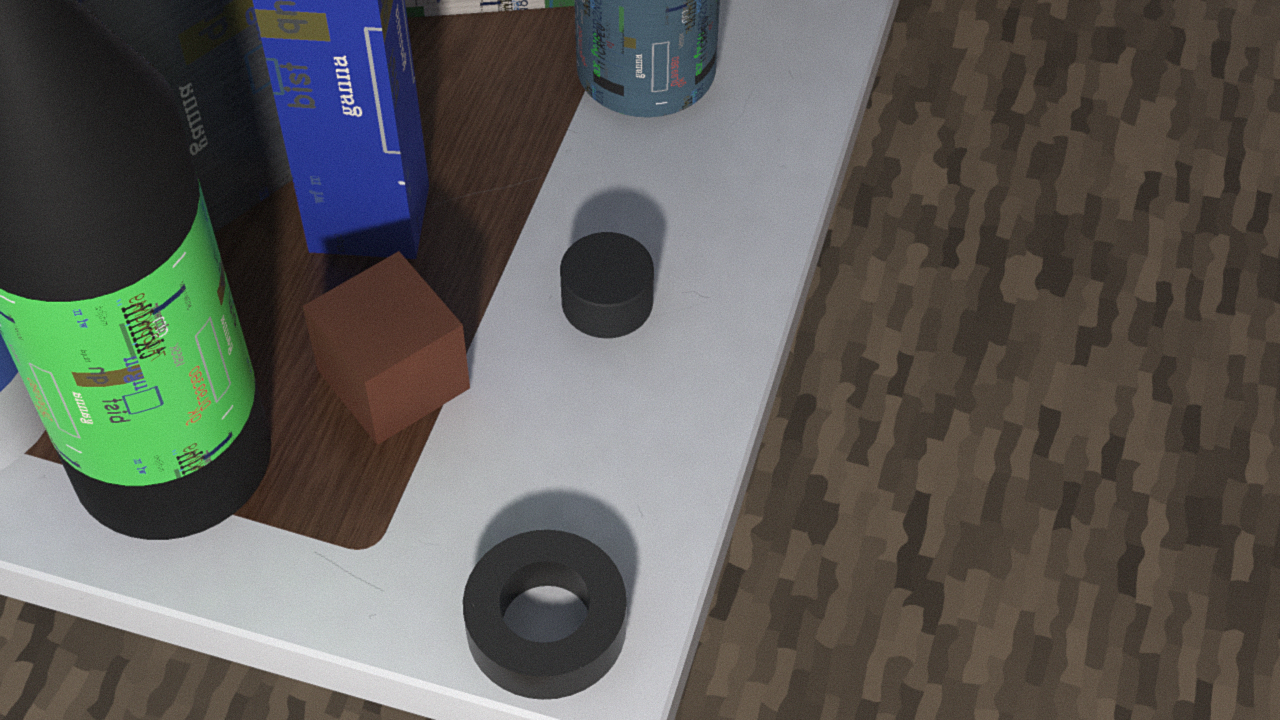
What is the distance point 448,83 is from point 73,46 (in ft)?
1.021

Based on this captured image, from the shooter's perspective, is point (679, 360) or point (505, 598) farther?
point (679, 360)

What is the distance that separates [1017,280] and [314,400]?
3.507 ft

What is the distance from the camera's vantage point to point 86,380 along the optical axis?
2.053 feet

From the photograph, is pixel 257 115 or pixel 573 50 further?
pixel 573 50

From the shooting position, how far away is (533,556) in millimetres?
690

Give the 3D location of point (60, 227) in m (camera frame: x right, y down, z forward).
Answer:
(-0.169, -0.039, 0.561)

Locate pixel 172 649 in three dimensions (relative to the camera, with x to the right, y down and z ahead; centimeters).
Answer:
(-36.4, 22.6, 150.3)

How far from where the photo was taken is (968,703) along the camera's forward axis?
58.32 inches

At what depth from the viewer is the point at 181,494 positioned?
2.270ft

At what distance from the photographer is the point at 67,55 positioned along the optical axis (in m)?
0.541

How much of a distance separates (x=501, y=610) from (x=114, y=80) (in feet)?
0.784

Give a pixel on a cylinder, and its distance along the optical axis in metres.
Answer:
(607,284), 0.754 metres

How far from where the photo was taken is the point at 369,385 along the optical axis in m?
0.706

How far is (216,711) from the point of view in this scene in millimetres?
1474

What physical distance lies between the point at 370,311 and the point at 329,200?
2.49 inches

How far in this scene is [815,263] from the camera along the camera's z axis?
0.815 m

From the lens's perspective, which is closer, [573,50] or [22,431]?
[22,431]
